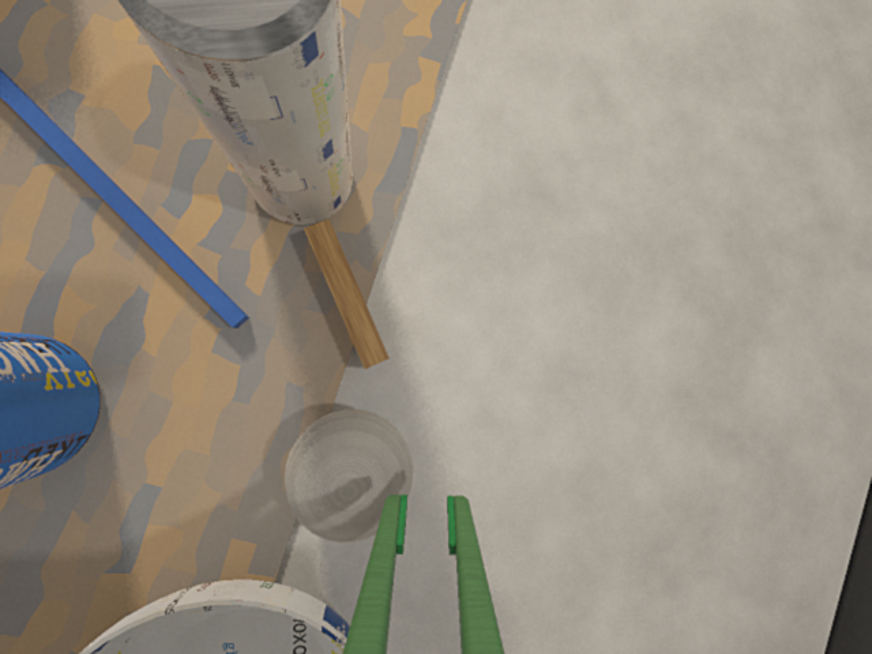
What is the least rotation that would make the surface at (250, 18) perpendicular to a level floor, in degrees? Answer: 90 deg
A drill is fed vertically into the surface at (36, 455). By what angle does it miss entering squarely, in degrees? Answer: 90 deg
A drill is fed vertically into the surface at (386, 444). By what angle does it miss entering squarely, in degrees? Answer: 51 deg
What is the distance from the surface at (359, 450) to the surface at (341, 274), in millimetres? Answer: 83 mm
